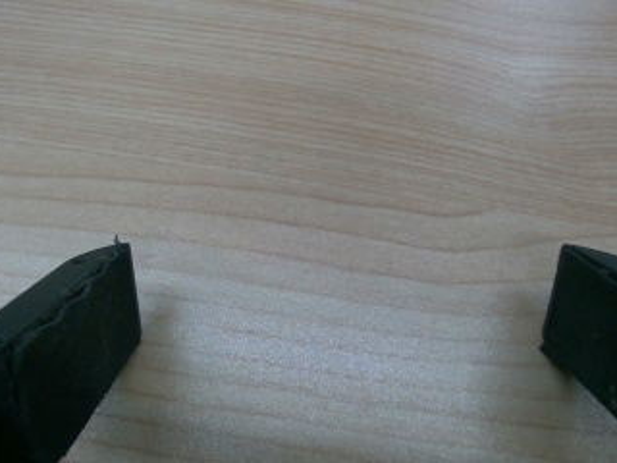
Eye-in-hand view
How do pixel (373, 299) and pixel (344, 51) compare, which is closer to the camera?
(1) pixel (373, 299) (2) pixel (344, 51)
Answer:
(1)
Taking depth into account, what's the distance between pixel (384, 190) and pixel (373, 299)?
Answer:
3.1cm
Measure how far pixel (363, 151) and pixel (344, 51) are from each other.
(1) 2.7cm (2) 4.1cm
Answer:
(2)
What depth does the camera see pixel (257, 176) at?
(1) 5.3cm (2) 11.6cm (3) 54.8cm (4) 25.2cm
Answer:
(2)
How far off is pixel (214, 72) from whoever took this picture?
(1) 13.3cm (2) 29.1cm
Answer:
(1)
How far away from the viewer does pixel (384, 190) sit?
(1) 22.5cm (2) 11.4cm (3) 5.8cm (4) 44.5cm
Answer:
(2)
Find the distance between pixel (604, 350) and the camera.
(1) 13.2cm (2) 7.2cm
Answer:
(2)
